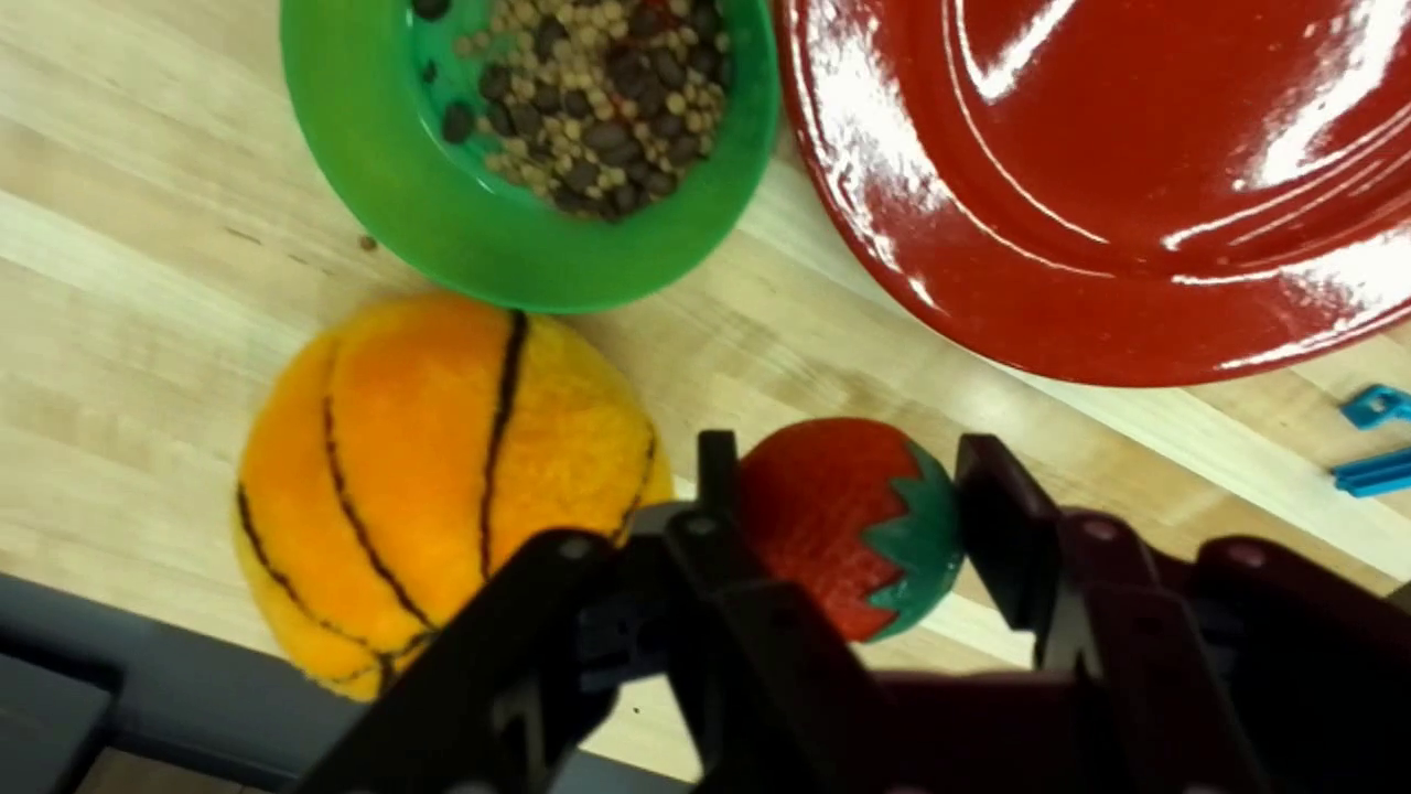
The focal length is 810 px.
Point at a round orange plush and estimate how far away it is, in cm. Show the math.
Position in the image: (453, 433)
Opposite edges: (248, 579), (600, 356)
Apparent size = √((600 - 248)² + (579 - 356)²) = 417 px
Actual size ≈ 11.7 cm
Depth = focal length × actual size / apparent size = 810 × 11.7 / 417 = 22.7 cm
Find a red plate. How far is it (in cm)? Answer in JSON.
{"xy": [1109, 169], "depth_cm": 25.3}
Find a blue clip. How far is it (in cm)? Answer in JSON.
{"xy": [1379, 406], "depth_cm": 30.0}
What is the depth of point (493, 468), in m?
0.213
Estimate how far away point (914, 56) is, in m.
0.227
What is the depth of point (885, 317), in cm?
28.8
